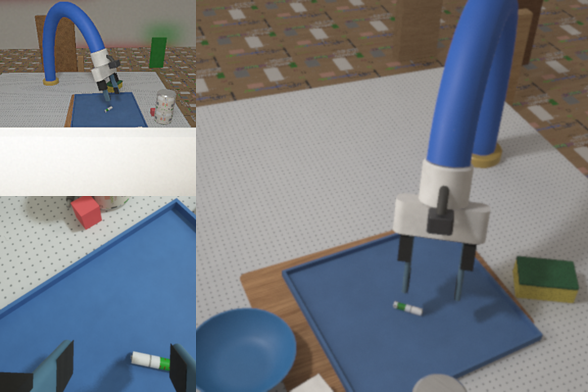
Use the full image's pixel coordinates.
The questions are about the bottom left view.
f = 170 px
lateral correction for the battery: right
the block at (87, 211) sideways correction (mm): 41 left
range to the block at (87, 211) (mm): 203
fingertips to the battery along approach axis (mm): 38
